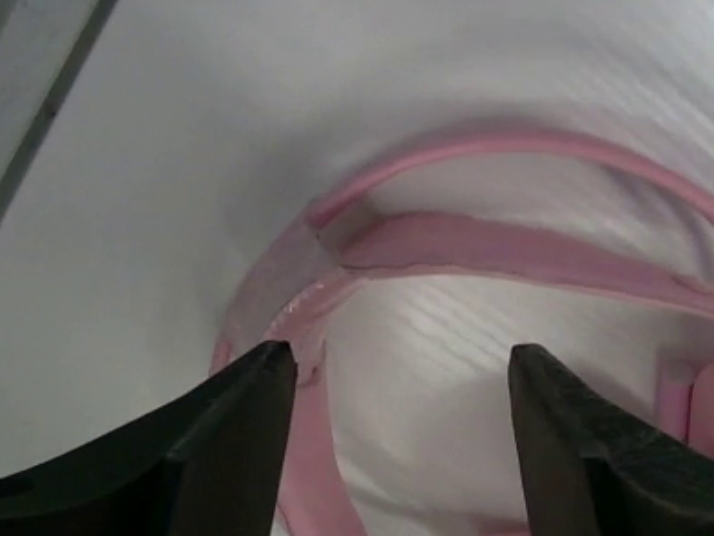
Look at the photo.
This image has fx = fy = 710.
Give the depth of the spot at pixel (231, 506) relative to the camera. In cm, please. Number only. 10.9
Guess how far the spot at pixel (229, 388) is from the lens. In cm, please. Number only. 11.5
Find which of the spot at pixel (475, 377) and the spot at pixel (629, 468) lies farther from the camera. spot at pixel (475, 377)
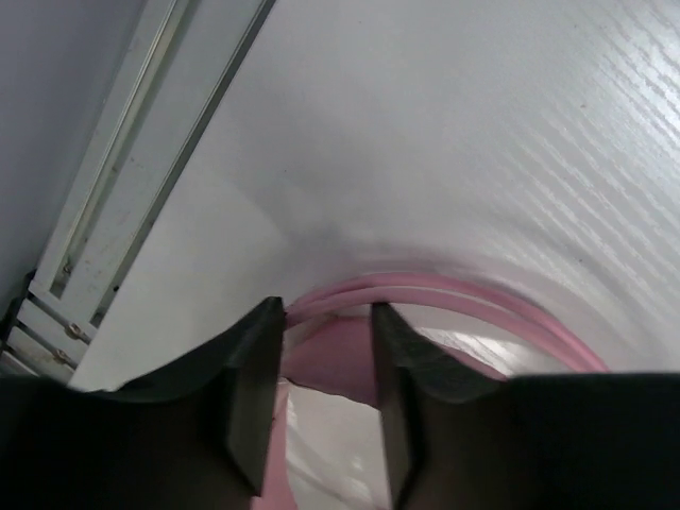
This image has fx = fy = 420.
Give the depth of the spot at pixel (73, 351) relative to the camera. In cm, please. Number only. 26.2
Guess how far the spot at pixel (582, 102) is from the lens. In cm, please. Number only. 12.3
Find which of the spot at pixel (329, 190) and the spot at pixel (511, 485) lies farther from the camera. spot at pixel (329, 190)
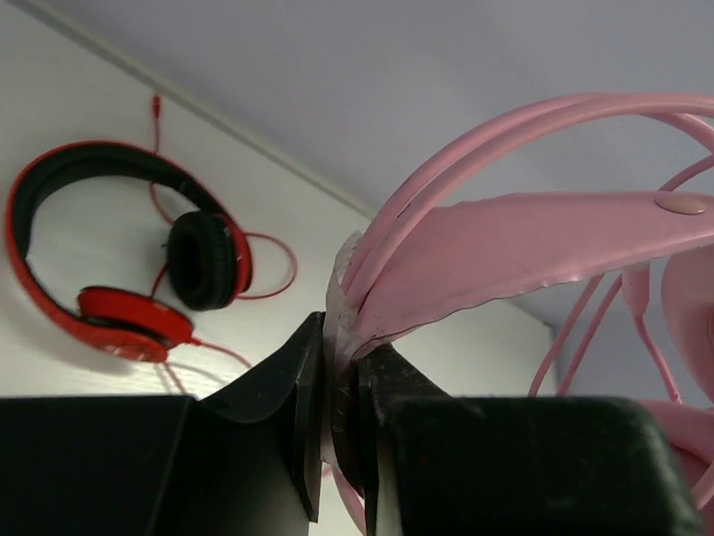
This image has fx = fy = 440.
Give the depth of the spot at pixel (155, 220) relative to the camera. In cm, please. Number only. 41.5
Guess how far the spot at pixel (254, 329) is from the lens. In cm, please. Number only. 45.4
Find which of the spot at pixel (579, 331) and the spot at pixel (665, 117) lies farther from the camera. spot at pixel (579, 331)
